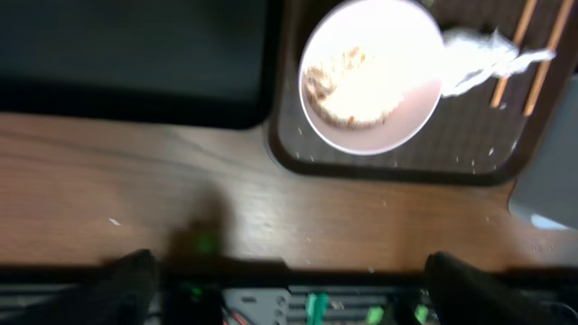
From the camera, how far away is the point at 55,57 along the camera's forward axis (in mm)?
226

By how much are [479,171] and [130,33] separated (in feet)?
1.219

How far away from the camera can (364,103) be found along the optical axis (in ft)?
0.896

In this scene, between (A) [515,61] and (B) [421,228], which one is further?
(B) [421,228]

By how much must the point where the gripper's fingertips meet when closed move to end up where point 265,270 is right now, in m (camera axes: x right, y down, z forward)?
(-0.028, 0.088, 0.237)

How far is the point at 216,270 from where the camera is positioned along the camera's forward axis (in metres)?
0.322

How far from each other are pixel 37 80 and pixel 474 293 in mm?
308

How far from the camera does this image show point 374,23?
0.788 feet

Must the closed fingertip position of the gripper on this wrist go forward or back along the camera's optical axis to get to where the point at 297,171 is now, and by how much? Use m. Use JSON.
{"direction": "forward", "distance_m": 0.193}

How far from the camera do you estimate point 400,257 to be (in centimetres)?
35.8

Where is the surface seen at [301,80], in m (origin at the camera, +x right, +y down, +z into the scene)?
(0.008, -0.065, 0.234)

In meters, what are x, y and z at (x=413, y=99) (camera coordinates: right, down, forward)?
(0.111, -0.058, 0.267)

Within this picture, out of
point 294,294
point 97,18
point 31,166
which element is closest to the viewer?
point 97,18

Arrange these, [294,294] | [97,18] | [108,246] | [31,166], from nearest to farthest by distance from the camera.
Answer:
1. [97,18]
2. [31,166]
3. [108,246]
4. [294,294]

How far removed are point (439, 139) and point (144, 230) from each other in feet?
1.042

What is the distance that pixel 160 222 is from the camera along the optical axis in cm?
29.2

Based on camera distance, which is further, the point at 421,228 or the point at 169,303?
the point at 421,228

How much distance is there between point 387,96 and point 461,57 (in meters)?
0.069

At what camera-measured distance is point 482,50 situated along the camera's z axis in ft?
0.835

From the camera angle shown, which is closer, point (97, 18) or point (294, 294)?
point (97, 18)

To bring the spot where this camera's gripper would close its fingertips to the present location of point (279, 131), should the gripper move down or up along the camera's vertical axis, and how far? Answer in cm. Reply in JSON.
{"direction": "up", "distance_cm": 6.3}

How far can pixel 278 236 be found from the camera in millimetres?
319

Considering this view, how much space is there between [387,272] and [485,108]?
21.8cm

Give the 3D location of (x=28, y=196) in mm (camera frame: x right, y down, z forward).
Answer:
(-238, 30, 262)

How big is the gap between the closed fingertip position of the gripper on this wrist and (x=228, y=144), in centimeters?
19.4

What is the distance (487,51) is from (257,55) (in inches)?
7.93

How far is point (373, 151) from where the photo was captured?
265mm
